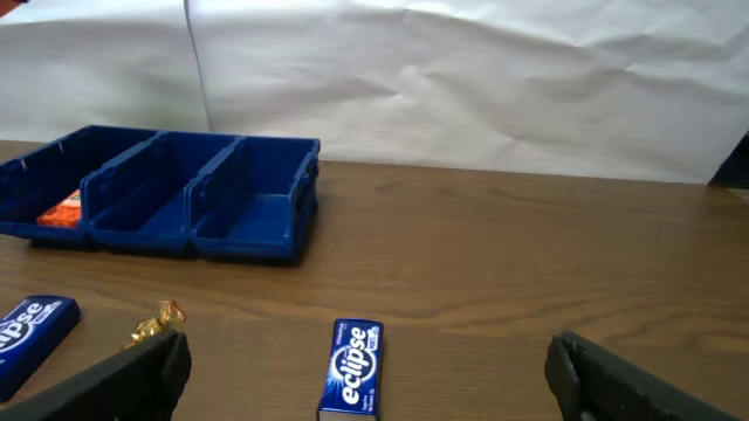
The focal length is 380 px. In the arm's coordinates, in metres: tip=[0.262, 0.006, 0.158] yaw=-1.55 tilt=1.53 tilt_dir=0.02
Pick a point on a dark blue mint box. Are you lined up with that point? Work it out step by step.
Dark blue mint box: pixel (38, 325)
Spot straight below the gripper: below the picture
Offset right in the picture ≈ -0.242 m
Offset up in the picture ≈ 0.123 m
Picture right, in the arm's axes = (cos(yaw), sin(yaw)) = (cos(-1.55), sin(-1.55)) = (0.021, -1.000)
Picture up, in the arm's axes = (-sin(yaw), cos(yaw)) = (1.000, 0.021)
Move = offset right × picture right + offset up × picture up = -0.242 × (0.021, -1.000) + 0.123 × (1.000, 0.021) = (0.118, 0.245) m
Goal = tip + move = (0.262, 0.006) + (0.118, 0.245) = (0.380, 0.251) m
Distance to move = √(0.118² + 0.245²) = 0.272 m
Lined up (within 0.02 m)? 0.272 ≥ 0.02, so no
